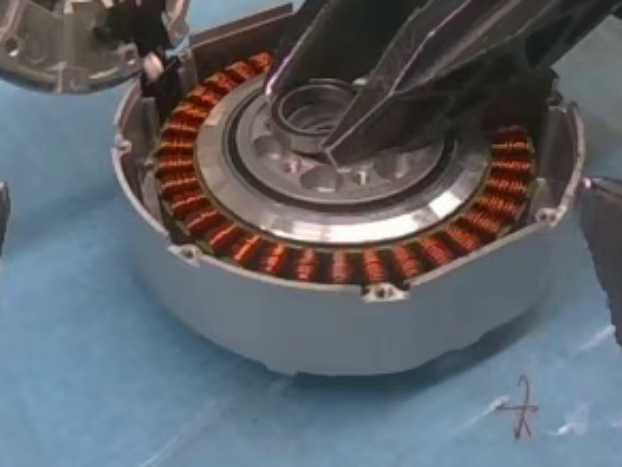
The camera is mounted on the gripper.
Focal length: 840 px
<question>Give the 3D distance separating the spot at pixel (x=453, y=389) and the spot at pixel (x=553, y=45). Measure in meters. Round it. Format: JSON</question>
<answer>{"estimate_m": 0.07}</answer>
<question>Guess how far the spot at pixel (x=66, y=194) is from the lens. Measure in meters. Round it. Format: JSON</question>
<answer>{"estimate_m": 0.21}</answer>
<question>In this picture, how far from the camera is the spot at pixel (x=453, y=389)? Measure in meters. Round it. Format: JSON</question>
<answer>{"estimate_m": 0.17}</answer>
